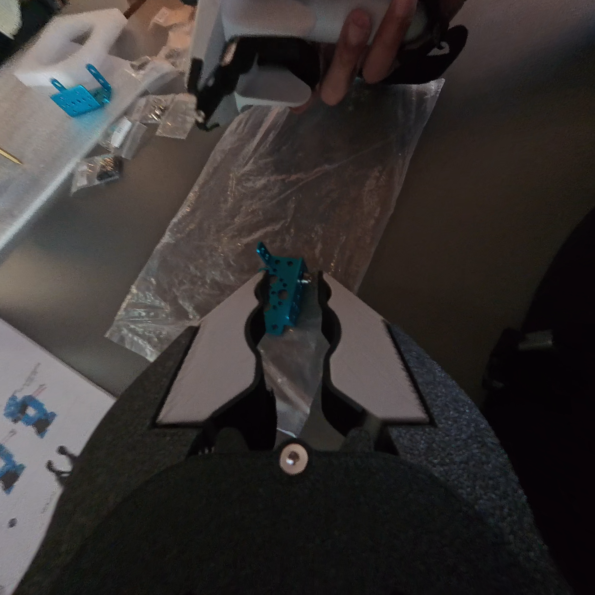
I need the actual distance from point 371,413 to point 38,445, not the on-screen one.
~26.0 centimetres
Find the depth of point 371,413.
Its depth is about 6.4 centimetres.
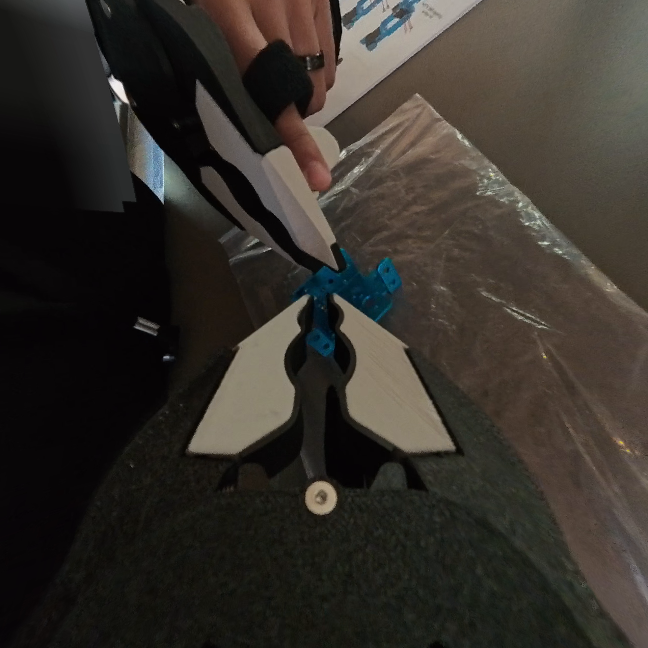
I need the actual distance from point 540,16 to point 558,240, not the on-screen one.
~14.9 centimetres
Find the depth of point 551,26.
Its depth is about 16.1 centimetres.
